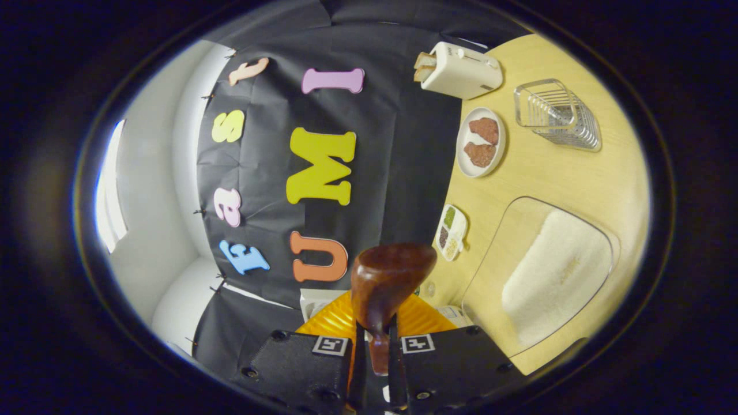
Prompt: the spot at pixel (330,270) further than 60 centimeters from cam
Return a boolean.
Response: True

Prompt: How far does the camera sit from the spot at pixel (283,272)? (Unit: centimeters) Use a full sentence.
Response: The camera is separated from the spot at pixel (283,272) by 90.6 centimeters.

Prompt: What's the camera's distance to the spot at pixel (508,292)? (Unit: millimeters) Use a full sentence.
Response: Relative to the camera, the spot at pixel (508,292) sits at a depth of 249 millimeters.

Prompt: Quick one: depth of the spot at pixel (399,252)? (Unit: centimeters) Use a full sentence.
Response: In camera coordinates, the spot at pixel (399,252) has a depth of 7.2 centimeters.

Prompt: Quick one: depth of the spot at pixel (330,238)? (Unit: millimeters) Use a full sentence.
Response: Looking through the camera, the spot at pixel (330,238) is about 860 millimeters away.

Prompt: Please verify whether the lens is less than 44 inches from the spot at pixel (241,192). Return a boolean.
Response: True

